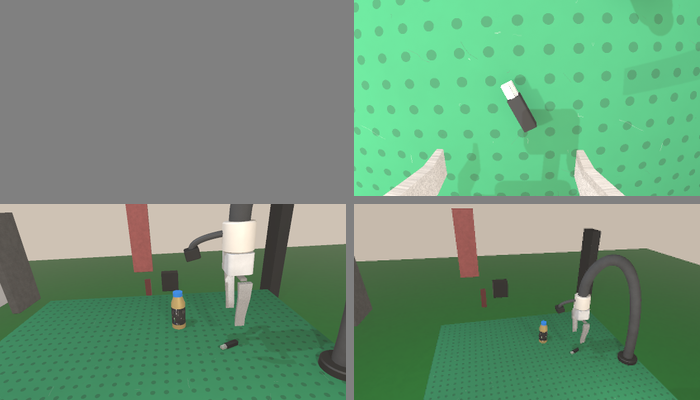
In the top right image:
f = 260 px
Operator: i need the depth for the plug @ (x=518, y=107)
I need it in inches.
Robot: ~9.9 in.
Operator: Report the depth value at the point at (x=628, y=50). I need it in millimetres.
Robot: ~248 mm.
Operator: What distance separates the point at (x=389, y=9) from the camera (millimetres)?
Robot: ~228 mm.
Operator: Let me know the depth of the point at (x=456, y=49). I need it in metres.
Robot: ~0.244 m.
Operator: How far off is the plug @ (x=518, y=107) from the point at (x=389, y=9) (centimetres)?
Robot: ~16.7 cm.
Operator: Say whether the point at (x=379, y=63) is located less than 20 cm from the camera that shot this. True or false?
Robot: False.
